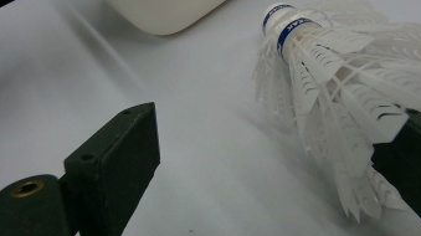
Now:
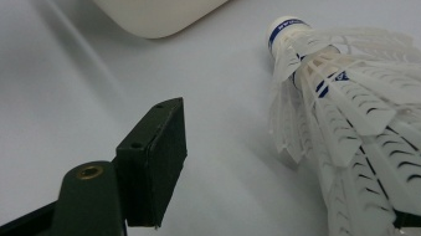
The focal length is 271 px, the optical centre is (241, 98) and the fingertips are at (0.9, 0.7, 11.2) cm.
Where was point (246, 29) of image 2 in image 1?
[246, 20]
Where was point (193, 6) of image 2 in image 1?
[198, 3]
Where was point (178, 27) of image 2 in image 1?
[187, 23]
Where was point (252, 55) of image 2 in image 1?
[251, 41]
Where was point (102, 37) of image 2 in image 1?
[122, 39]
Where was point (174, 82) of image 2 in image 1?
[183, 72]
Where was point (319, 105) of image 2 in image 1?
[296, 71]
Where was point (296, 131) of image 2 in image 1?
[288, 101]
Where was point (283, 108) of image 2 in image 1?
[276, 83]
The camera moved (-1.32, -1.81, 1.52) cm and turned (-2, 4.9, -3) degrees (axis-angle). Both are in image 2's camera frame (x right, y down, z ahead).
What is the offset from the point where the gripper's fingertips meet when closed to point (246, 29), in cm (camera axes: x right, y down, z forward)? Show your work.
Match in image 1: (246, 20)
Lens distortion: small
With the camera's turn undone = (246, 20) rotated by (2, -4.9, 3) degrees = (227, 9)
Disparity in y = 9 - 29 = -20 px
Pixels from centre = 9 - 98 = -89 px
Depth = (focal length × move down - pixels from centre × move ahead) / disparity = (271 × (-1.81) - (-89) × 1.52) / (-20) = (-490.51 - (-135.28)) / (-20) = -355.23 / (-20) = 17.8 cm
Right of the camera = (x - centre x) × depth / focal length = (246 - 241) × 17.8 / 271 = 0.3 cm
Down from the camera = (y - centre y) × depth / focal length = (29 - 98) × 17.8 / 271 = -4.5 cm
Offset = (right, down, depth) - fingertips = (0.3, -4.5, 17.8) - (0.9, 0.7, 11.2) = (-0.6, -5.2, 6.6) cm
Would closing now pinch that exact spot? no
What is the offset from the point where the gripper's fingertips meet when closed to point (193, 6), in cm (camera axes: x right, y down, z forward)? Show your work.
Match in image 1: (198, 3)
Lens distortion: small
With the camera's turn undone = (198, 3) rotated by (2, -4.9, 3) degrees = (179, -12)
Disparity in y = -12 - 6 = -18 px
Pixels from centre = -12 - 98 = -110 px
Depth = (focal length × move down - pixels from centre × move ahead) / disparity = (271 × (-1.81) - (-110) × 1.52) / (-18) = (-490.51 - (-167.2)) / (-18) = -323.31 / (-18) = 18.0 cm
Right of the camera = (x - centre x) × depth / focal length = (193 - 241) × 18.0 / 271 = -3.2 cm
Down from the camera = (y - centre y) × depth / focal length = (6 - 98) × 18.0 / 271 = -6.1 cm
Offset = (right, down, depth) - fingertips = (-3.2, -6.1, 18.0) - (0.9, 0.7, 11.2) = (-4.1, -6.8, 6.8) cm
Would closing now pinch that exact spot? no
